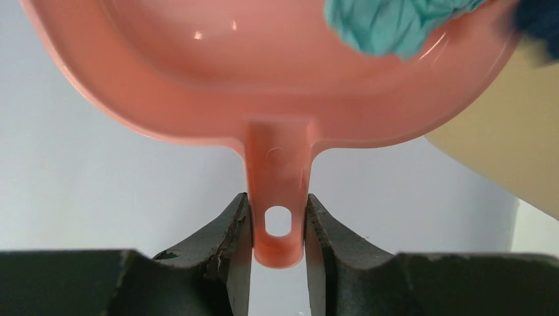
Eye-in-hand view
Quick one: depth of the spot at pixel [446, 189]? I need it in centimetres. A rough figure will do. 39 centimetres, roughly.
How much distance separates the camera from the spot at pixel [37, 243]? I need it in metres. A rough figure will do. Looks like 0.34 metres.
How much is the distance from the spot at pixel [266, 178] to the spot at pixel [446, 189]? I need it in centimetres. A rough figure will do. ~36 centimetres
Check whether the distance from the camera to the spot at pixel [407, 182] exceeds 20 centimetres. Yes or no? yes
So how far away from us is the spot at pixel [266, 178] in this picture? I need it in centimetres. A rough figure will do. It's roughly 12 centimetres from the lens.
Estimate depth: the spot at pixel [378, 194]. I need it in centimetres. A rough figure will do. Somewhere near 38 centimetres.
